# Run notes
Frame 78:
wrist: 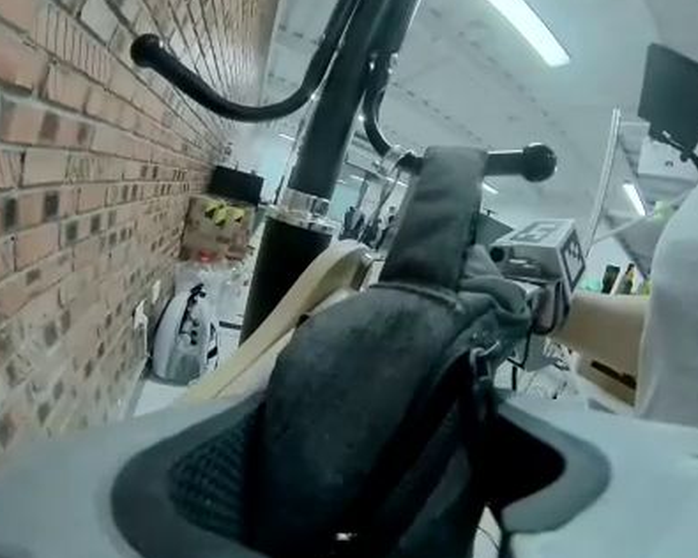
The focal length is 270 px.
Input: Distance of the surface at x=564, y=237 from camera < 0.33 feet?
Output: No
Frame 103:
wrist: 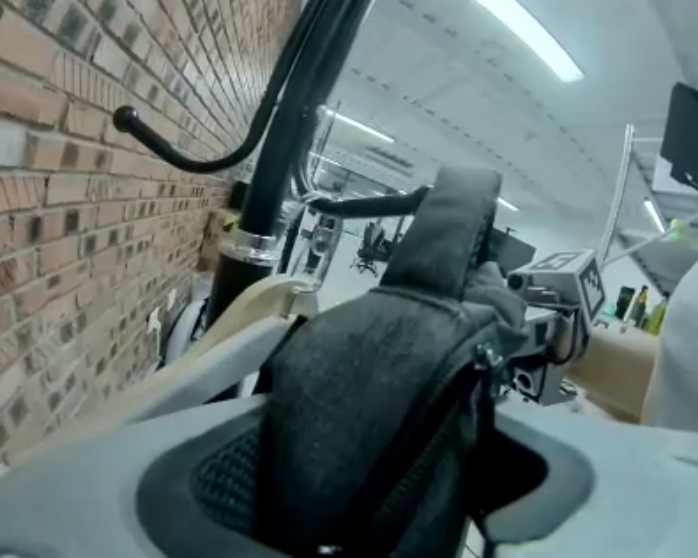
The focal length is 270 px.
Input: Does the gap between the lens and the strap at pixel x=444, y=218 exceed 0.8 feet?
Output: No
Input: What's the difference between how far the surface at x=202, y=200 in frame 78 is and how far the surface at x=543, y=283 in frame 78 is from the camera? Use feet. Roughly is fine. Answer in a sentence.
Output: From the viewpoint, the surface at x=202, y=200 in frame 78 is farther than the surface at x=543, y=283 in frame 78 by approximately 4 feet.
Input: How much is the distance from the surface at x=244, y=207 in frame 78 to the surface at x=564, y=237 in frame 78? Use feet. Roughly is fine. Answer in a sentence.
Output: Between the surface at x=244, y=207 in frame 78 and the surface at x=564, y=237 in frame 78, the distance is 5 feet.
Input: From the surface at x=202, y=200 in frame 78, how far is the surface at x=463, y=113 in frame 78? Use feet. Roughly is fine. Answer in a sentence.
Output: The estimated distance from the surface at x=463, y=113 in frame 78 to the surface at x=202, y=200 in frame 78 is 12 feet.
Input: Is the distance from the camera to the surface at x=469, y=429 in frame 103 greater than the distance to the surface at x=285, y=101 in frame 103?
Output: No
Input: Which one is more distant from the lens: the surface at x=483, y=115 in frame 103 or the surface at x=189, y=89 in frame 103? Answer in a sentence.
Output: As for the surface at x=483, y=115 in frame 103 and the surface at x=189, y=89 in frame 103, the farther away is the surface at x=483, y=115 in frame 103.
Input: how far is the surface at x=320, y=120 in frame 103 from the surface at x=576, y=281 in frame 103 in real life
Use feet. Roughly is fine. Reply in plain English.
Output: Straight-line distance, the surface at x=576, y=281 in frame 103 to the surface at x=320, y=120 in frame 103: 1 foot.
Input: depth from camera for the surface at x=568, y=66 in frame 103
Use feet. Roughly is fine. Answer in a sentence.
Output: The z-distance from the camera to the surface at x=568, y=66 in frame 103 is 3 feet.
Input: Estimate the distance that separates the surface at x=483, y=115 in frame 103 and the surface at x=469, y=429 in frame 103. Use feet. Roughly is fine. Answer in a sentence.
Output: The direct distance between the surface at x=483, y=115 in frame 103 and the surface at x=469, y=429 in frame 103 works out to 13 feet.
